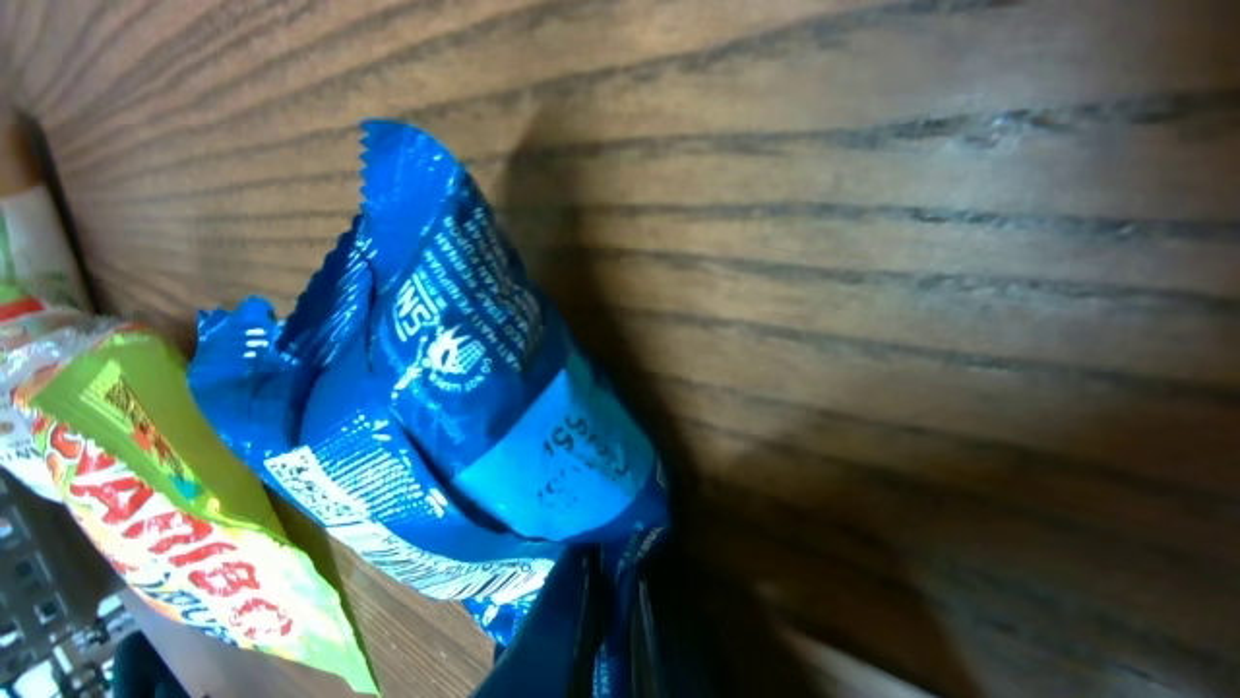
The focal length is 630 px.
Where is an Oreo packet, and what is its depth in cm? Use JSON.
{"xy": [415, 406], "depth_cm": 7.0}
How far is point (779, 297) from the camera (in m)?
0.073
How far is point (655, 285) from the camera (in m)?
0.084
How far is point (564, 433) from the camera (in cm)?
7.6
